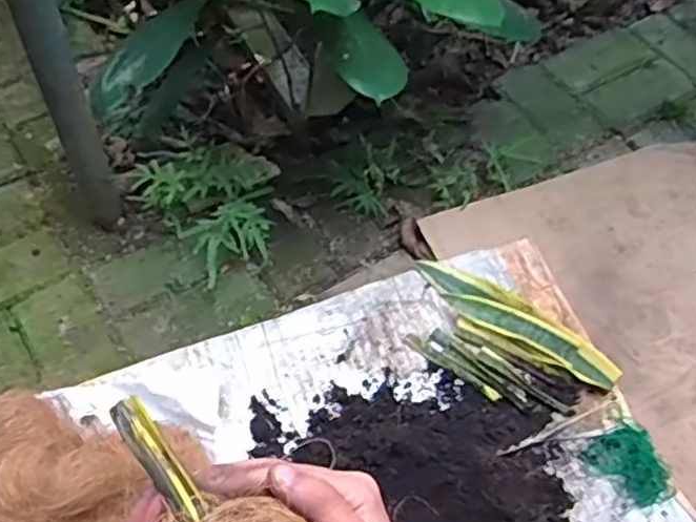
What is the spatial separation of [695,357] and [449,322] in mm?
334

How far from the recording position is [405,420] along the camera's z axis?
0.85 metres

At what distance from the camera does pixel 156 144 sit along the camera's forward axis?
1166mm

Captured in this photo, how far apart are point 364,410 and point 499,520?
211 mm

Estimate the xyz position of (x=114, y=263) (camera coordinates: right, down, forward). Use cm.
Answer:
(-33.4, 1.0, 103.7)

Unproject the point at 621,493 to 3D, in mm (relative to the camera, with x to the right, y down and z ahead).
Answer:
(328, 281, 814)

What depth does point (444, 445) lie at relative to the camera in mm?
804

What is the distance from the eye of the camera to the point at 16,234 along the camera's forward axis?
1054 millimetres

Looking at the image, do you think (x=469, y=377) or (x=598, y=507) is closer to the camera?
(x=598, y=507)

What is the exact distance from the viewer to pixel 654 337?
946mm

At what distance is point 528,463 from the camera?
83.2cm

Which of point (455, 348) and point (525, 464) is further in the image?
point (455, 348)

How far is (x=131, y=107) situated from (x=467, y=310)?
2.095 ft

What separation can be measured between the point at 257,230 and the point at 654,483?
1.994 feet

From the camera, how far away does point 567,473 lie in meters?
0.83

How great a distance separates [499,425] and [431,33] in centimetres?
77.4

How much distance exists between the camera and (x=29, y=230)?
3.474ft

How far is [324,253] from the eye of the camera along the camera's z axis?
3.397ft

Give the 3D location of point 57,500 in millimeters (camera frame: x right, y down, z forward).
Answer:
(-279, 234, 672)

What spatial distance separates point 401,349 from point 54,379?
45.2 centimetres
